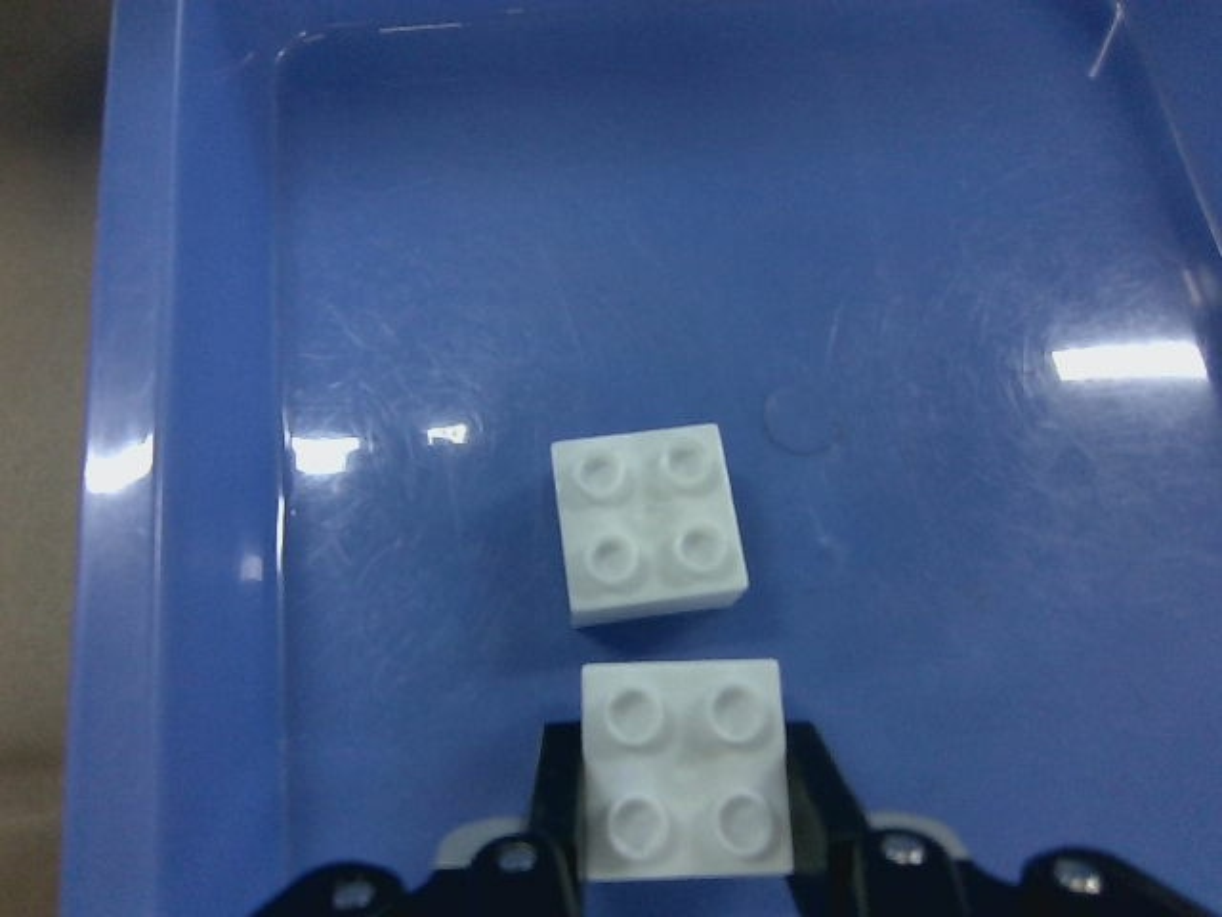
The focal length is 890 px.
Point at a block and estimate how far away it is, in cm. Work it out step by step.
Location: (680, 736)
Edge pixels: (683, 663), (688, 875)
Span in pixels = sqrt((688 - 683)^2 + (875 - 663)^2) = 212 px
Actual span ≈ 3.2 cm
Distance from the camera = focal length * actual span / span in pixels = 890 * 3.2 / 212 = 13.4 cm
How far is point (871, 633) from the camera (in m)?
0.18
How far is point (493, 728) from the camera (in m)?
0.17
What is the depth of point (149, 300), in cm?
16.3
